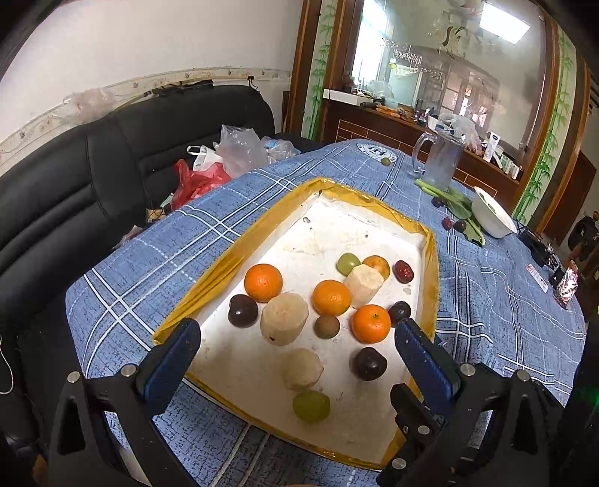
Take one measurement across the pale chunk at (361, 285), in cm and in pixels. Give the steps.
True size ≈ 3.1 cm
Edges: (347, 276), (374, 295)
Size in pixels = sqrt((374 - 347)^2 + (295 - 276)^2) = 33 px
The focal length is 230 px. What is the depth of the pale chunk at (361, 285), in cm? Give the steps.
Depth = focal length * true size / size in pixels = 230 * 3.1 / 33 = 21.6 cm
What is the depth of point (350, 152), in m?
0.555
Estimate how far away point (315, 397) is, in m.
0.137
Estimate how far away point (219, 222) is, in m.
0.277
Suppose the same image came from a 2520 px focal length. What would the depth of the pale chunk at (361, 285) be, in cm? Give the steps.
Depth = focal length * true size / size in pixels = 2520 * 3.1 / 33 = 236.7 cm
